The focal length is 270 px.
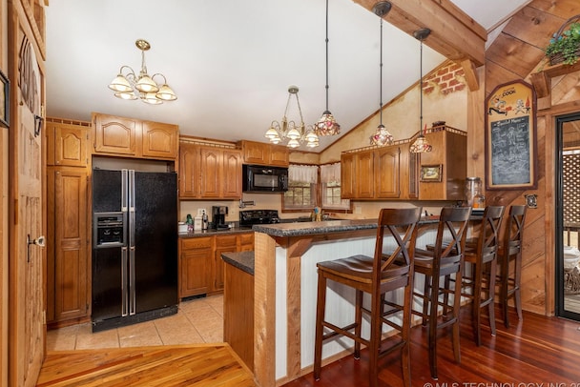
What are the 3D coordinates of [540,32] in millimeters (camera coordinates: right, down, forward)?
(2708, -1736, 2926)

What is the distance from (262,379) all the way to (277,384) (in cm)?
11

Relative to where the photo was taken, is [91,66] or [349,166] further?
[349,166]

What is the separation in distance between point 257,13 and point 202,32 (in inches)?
21.9

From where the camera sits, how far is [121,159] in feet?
12.1

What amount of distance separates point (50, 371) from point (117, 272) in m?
1.08

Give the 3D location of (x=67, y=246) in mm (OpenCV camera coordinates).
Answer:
(-2418, 577, 2977)

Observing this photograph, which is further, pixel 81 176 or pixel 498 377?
pixel 81 176

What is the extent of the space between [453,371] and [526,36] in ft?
11.6

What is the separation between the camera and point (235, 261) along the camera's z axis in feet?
6.77

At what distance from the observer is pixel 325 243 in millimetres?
1947

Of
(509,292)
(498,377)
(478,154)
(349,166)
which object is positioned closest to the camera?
(498,377)

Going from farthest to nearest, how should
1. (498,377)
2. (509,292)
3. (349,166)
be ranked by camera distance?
(349,166), (509,292), (498,377)

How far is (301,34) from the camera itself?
294cm

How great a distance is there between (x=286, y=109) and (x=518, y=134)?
292 centimetres

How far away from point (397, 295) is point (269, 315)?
49.9 inches

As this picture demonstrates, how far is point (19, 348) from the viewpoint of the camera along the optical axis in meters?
1.43

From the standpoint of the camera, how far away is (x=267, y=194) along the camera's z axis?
16.4 ft

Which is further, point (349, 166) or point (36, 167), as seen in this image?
point (349, 166)

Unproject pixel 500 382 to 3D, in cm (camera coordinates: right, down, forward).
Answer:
(138, 124, 175)

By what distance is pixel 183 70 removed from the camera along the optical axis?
9.99 ft

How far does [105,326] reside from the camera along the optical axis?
2890 millimetres

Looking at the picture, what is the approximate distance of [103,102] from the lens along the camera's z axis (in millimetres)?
3190
